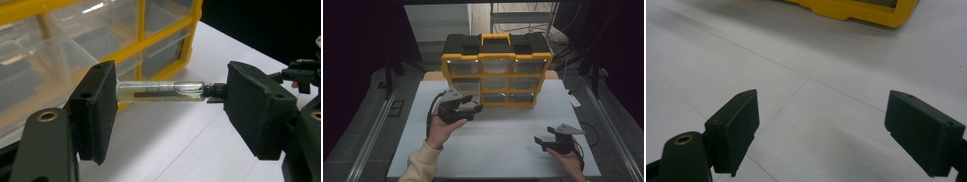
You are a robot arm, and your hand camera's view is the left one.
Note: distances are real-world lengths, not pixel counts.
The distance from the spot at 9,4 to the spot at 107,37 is 0.111 m.
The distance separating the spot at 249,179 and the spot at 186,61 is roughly 0.242 m.
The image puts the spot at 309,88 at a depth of 0.361 m.
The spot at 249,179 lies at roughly 0.316 m from the camera.
